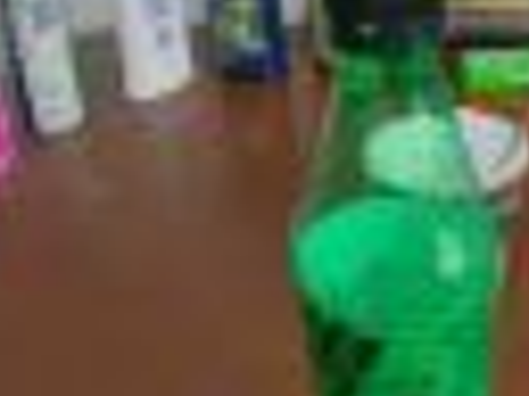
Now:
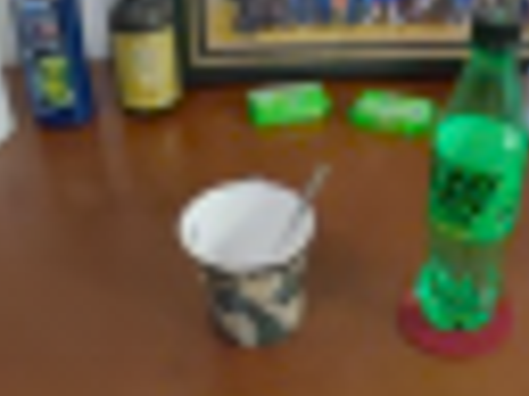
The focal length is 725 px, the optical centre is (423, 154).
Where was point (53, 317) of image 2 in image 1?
[203, 259]
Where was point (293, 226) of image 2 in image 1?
[505, 162]
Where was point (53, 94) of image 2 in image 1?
[241, 41]
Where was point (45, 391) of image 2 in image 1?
[174, 336]
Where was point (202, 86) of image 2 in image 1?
hidden
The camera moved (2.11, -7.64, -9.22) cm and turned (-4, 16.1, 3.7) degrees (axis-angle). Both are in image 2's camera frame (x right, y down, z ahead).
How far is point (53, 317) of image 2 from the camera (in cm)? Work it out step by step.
Match in image 1: (203, 259)
Lens distortion: too large to triangulate
Depth by eye ≈ 51.1 cm
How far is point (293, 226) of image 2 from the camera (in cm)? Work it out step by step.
Match in image 1: (505, 162)
Lens distortion: small
With the camera's turn undone = (505, 162) rotated by (4, -16.1, -3.7) degrees = (298, 112)
Shift in y = 112 − 226 = -114 px
Pixels from centre = 112 − 154 = -42 px
Depth = (focal length × move down − pixels from centre × move ahead) / shift = (725 × (-7.64) − (-42) × (-9.22)) / (-114) = (-5539 − 387.24) / (-114) = -5926.24 / (-114) = 52.0 cm
